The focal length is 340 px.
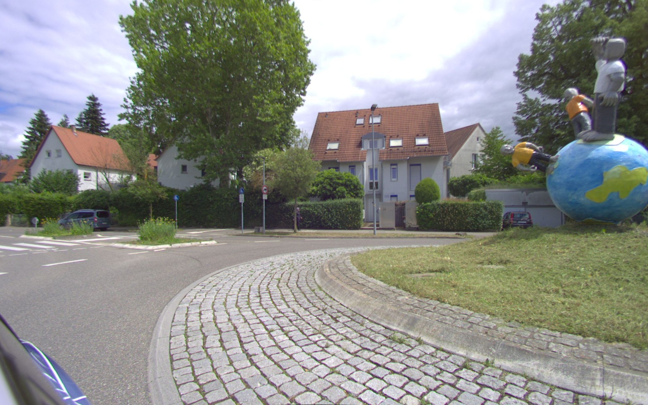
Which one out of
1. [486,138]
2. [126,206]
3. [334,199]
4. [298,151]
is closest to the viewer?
[298,151]

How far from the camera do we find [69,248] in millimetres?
15662

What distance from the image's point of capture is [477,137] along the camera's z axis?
47241mm

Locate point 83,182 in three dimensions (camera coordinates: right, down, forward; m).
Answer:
(-29.29, -2.29, 41.81)

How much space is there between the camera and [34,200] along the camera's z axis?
33169 mm

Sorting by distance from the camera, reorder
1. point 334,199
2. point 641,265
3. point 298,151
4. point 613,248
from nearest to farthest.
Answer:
point 641,265 < point 613,248 < point 298,151 < point 334,199

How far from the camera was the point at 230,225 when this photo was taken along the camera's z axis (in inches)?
1119

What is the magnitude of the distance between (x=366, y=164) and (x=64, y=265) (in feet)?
81.3

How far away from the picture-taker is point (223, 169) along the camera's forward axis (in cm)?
2875

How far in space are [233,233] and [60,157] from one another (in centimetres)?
3241

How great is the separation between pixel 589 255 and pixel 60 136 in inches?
2062

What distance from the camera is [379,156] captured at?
2992 cm

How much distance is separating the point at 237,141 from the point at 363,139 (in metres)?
12.7

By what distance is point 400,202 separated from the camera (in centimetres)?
2776

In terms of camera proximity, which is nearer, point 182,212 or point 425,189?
point 425,189

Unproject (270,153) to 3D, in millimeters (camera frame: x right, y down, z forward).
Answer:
(-3978, -3873, 27880)

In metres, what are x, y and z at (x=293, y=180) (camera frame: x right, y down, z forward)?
(-1.74, -1.35, 22.55)

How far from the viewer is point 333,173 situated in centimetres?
2730

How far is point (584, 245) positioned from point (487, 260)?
4.98 feet

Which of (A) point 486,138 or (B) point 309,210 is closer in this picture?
(B) point 309,210

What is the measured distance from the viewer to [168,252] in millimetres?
12989

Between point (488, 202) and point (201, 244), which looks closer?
point (201, 244)

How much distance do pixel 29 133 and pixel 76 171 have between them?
4925cm
